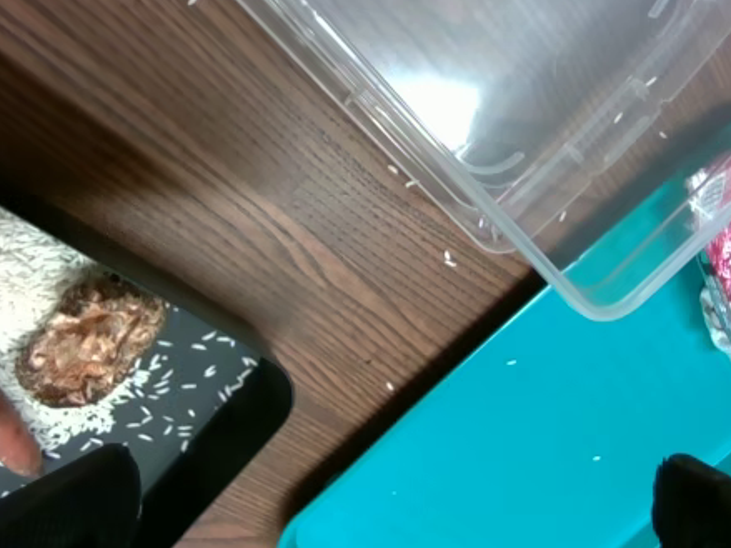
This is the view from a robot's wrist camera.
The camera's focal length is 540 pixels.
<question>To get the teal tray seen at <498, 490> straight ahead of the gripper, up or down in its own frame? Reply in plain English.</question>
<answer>To aim directly at the teal tray seen at <498, 490>, the end effector must shift, in its own frame, down.</answer>
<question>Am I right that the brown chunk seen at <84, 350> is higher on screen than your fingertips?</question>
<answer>Yes.</answer>
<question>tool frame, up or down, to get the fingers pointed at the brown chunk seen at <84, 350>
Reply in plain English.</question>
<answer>For pointing at the brown chunk seen at <84, 350>, the required vertical shift in gripper coordinates is down.</answer>
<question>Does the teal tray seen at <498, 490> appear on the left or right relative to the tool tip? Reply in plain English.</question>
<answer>To grasp the teal tray seen at <498, 490>, the jaws have to slide right.</answer>
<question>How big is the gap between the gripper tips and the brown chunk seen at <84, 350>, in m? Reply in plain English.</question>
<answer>The Euclidean distance from the gripper fingertips to the brown chunk seen at <84, 350> is 0.176m.</answer>
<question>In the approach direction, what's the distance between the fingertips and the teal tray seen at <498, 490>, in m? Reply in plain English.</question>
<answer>Moving straight along its axis, the tool tip reaches the level of the teal tray seen at <498, 490> after 0.204m.</answer>
